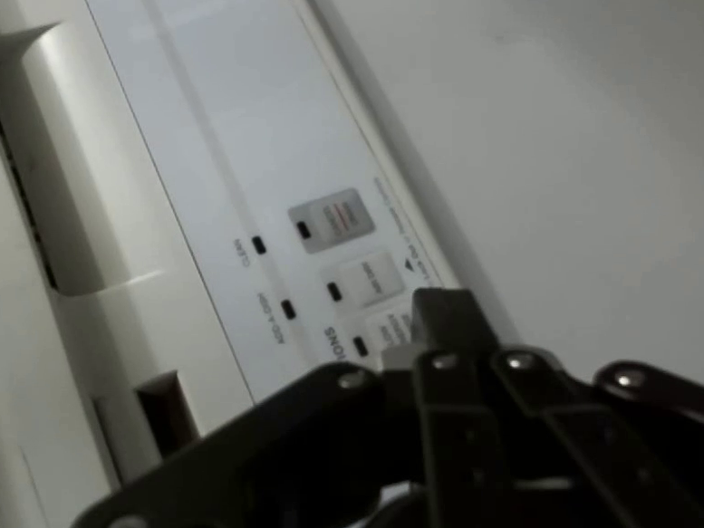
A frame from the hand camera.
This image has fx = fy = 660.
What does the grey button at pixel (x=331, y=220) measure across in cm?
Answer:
About 1.7 cm
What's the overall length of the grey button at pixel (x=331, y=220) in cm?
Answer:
About 2.4 cm
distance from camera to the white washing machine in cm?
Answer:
About 28.6 cm
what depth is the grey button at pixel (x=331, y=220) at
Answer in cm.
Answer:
About 20.9 cm
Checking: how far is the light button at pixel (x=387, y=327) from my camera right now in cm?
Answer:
About 19.9 cm
